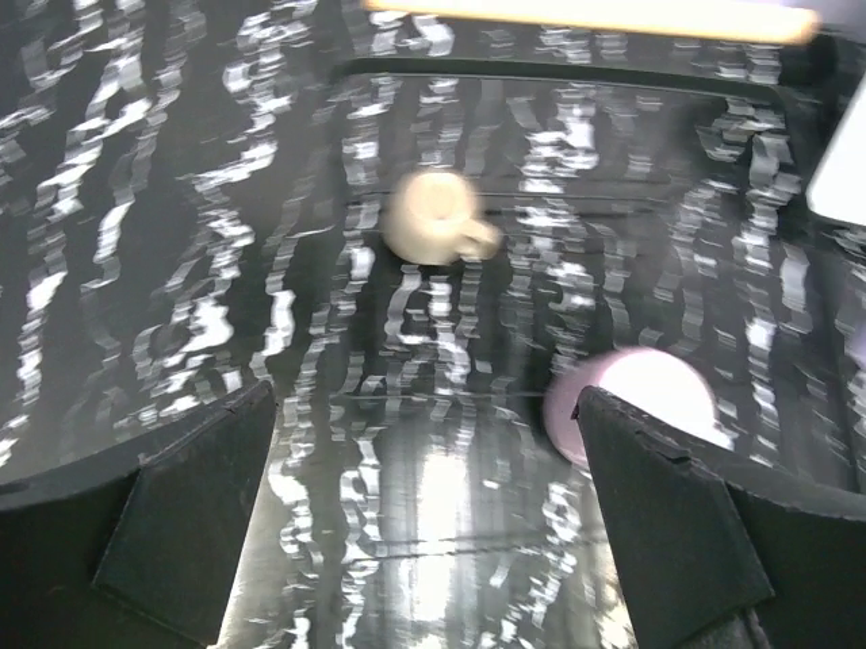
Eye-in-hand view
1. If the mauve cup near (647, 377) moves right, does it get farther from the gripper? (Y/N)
Y
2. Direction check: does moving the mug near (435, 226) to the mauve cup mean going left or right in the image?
right
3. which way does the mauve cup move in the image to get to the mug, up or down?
up
